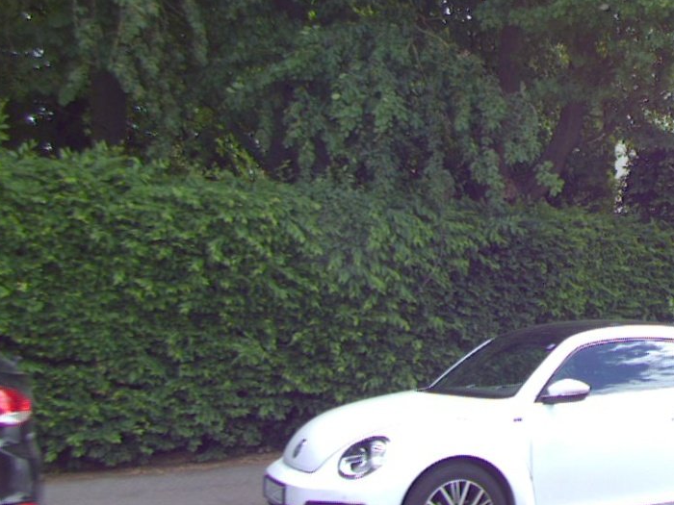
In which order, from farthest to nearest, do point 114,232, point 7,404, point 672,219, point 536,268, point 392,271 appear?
point 672,219, point 536,268, point 392,271, point 114,232, point 7,404

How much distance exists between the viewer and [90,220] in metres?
8.45

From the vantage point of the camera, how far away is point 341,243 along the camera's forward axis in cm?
916

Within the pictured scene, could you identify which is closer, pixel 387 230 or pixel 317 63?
pixel 387 230

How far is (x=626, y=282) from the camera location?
10344mm

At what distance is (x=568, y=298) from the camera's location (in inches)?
394

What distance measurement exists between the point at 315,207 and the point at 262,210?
55cm

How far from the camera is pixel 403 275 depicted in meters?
9.30

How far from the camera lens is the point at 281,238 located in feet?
29.4

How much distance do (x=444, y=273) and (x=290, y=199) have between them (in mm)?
1705

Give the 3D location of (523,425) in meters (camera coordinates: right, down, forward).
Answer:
(1.13, 1.01, 5.67)

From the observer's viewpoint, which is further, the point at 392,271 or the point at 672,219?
the point at 672,219

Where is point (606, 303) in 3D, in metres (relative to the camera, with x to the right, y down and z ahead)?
(3.00, 0.54, 10.28)

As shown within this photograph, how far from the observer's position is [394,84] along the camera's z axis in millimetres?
9896

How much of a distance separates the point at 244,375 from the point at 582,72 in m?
4.98

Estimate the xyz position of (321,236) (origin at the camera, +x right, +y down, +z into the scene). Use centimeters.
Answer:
(-12, -14, 909)

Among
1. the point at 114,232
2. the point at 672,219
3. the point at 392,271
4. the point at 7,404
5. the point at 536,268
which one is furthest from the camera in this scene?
the point at 672,219

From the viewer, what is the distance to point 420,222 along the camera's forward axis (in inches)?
372

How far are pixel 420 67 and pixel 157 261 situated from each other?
351 cm

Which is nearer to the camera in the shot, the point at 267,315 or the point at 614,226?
the point at 267,315

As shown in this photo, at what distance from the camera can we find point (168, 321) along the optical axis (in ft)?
28.7

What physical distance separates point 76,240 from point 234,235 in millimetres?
1265

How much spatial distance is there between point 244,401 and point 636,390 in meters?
4.14
